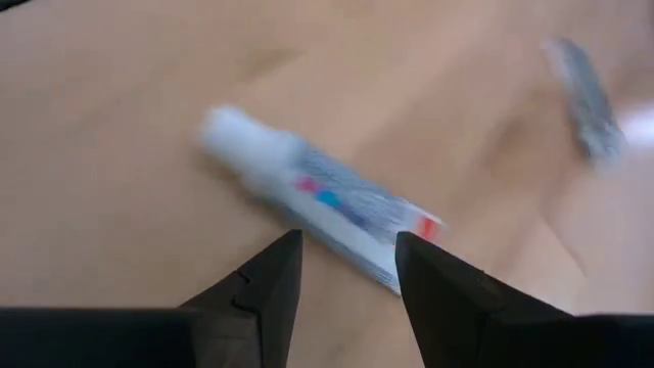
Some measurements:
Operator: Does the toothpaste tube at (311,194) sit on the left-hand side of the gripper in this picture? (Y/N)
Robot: Y.
